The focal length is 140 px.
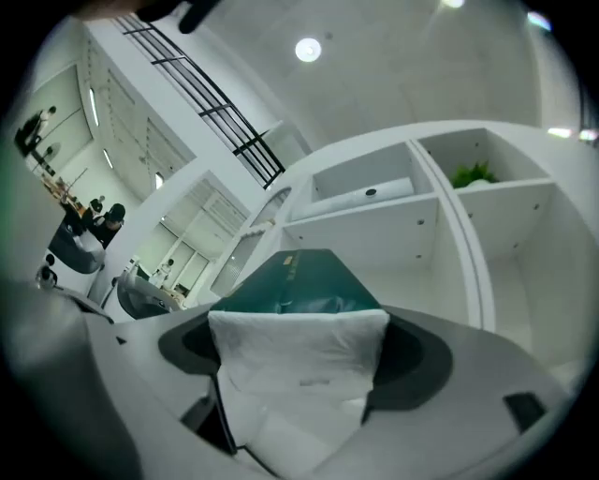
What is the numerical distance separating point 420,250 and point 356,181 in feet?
1.182

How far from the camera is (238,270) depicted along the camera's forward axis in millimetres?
400

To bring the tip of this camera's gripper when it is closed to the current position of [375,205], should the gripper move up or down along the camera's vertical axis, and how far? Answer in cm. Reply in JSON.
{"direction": "up", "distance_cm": 11.5}

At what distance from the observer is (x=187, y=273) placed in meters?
4.834

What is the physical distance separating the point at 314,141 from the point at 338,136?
2.008 ft

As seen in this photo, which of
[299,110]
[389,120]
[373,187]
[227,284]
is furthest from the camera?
[299,110]

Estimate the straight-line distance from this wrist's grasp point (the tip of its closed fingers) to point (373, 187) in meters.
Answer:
0.297

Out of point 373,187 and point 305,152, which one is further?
point 305,152

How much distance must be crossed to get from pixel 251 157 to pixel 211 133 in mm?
845

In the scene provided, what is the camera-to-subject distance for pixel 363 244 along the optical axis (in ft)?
1.161

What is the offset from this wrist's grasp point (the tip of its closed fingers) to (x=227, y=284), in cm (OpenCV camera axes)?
(-20.8, 8.8, 27.3)

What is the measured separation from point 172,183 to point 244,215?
101.9cm

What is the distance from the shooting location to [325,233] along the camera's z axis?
37.9 cm

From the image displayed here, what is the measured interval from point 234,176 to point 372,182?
68.87 inches

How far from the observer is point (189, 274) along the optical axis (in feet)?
16.037

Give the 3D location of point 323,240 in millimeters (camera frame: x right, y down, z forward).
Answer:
(66, 11, 405)

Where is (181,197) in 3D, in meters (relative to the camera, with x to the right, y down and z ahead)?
(-1.290, -0.425, 1.233)

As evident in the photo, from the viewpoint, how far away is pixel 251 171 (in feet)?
7.060

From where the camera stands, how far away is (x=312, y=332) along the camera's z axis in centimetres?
6.3

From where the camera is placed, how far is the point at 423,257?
301 millimetres

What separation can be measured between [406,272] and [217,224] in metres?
3.319

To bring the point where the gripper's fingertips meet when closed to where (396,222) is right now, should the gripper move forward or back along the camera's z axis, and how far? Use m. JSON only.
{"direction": "forward", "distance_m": 0.156}

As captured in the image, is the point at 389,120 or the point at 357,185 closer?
the point at 357,185

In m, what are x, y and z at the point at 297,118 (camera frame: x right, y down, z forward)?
(-0.085, -2.822, 2.810)

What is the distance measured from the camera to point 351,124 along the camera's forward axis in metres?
2.710

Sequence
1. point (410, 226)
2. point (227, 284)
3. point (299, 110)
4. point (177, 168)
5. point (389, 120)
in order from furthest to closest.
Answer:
point (299, 110), point (389, 120), point (177, 168), point (227, 284), point (410, 226)

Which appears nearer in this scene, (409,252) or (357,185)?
(409,252)
